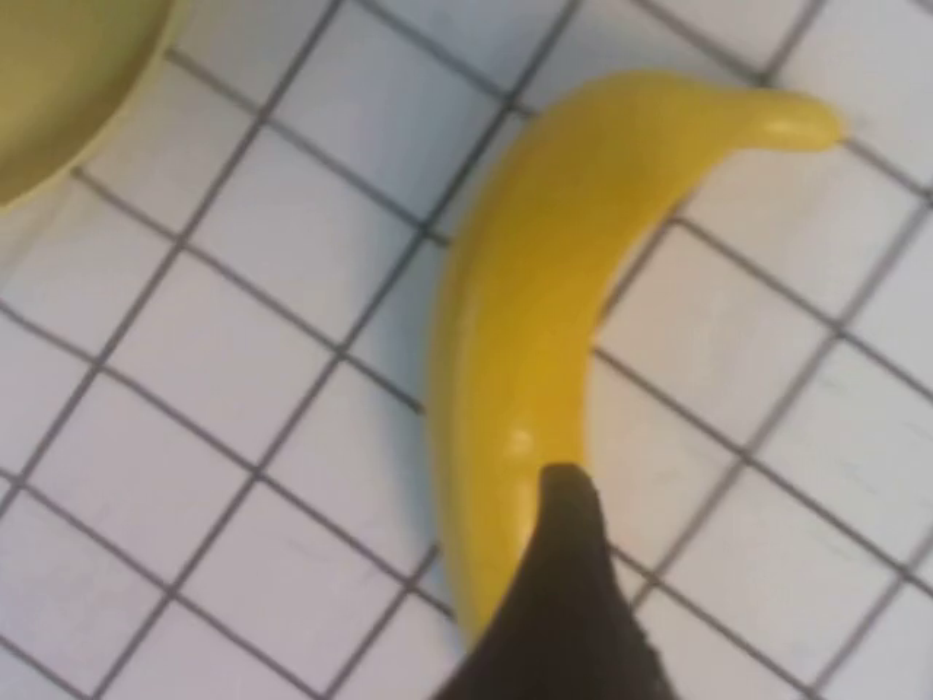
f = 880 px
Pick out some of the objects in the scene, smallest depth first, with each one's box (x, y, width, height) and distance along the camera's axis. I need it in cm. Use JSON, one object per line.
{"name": "yellow banana", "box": [427, 71, 416, 568], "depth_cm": 20.3}
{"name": "yellow bowl", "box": [0, 0, 182, 210], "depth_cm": 22.5}

